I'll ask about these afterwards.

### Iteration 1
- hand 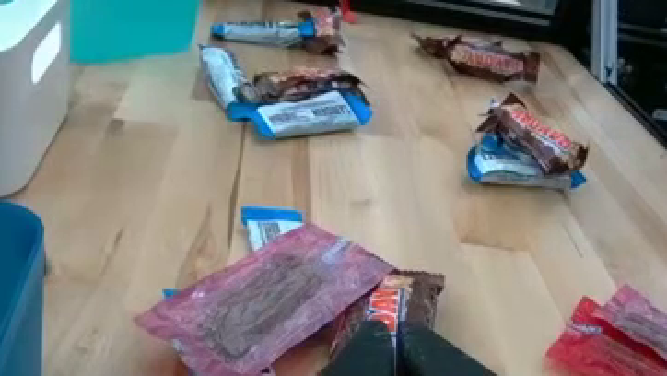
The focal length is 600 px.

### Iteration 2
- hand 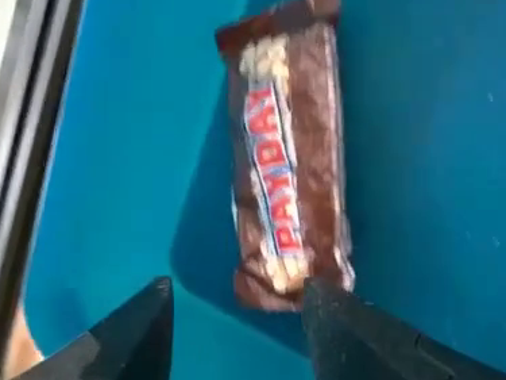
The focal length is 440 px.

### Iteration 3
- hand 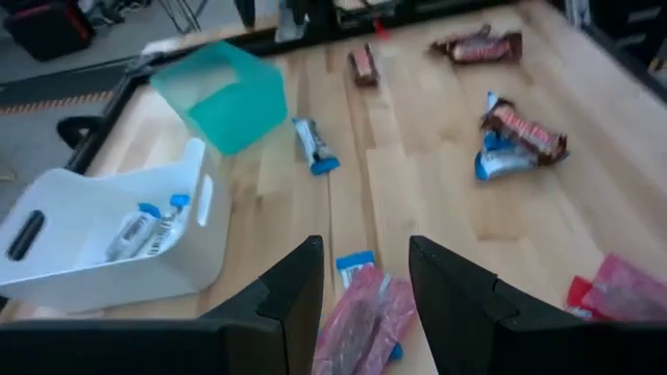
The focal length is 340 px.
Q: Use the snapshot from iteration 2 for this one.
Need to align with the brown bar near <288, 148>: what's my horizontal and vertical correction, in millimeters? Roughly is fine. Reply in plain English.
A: Shift 17 mm right and 29 mm up.
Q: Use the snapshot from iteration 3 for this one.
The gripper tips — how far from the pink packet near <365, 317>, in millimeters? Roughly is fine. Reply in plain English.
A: Estimated at 173 mm.
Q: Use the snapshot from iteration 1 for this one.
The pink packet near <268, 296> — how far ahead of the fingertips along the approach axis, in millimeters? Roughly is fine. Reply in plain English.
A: 145 mm along the approach axis.
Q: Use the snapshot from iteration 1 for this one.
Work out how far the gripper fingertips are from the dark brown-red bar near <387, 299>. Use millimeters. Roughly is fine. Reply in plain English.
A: Roughly 170 mm.
